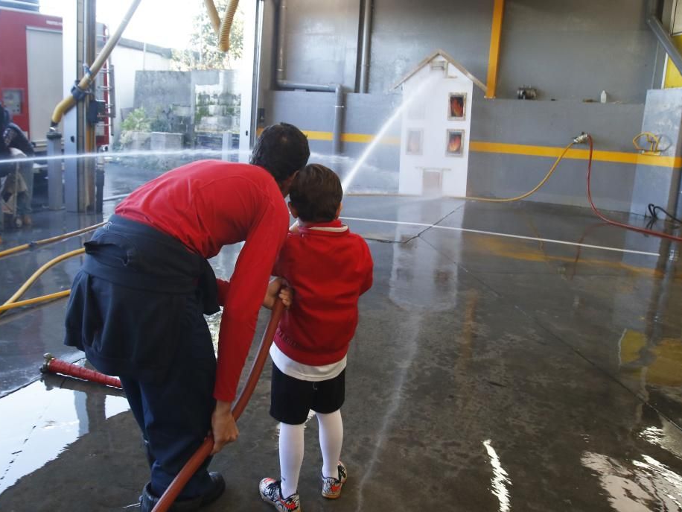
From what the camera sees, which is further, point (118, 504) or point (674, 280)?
point (674, 280)

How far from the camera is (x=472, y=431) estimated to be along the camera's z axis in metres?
2.86

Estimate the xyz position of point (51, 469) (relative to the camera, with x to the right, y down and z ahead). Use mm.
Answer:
(-1146, 846, 2367)

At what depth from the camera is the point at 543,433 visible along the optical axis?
2.89 meters

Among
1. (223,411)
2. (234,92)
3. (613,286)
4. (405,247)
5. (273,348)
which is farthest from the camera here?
(234,92)

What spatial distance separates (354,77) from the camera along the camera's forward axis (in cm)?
1278

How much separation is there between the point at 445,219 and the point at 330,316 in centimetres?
708

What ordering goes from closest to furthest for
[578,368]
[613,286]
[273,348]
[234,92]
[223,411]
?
[223,411] < [273,348] < [578,368] < [613,286] < [234,92]

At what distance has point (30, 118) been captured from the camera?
27.5ft

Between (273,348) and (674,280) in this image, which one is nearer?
(273,348)

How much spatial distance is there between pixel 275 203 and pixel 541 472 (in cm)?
168

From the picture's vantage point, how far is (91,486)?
7.48 feet

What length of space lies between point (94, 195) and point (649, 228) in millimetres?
8055

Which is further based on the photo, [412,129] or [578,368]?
[412,129]

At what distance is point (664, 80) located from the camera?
1094 centimetres

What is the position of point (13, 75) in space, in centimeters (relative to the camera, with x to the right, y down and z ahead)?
(-448, -247, 818)

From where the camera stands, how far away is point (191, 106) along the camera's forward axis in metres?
10.5

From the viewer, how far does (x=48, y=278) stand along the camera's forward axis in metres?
4.96

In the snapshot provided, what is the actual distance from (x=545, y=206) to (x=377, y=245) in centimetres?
549

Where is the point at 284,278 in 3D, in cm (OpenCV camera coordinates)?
(-20, 8, 210)

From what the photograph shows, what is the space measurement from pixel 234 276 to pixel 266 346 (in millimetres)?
375

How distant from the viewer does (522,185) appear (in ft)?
38.3

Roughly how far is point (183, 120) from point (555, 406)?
8.83 metres
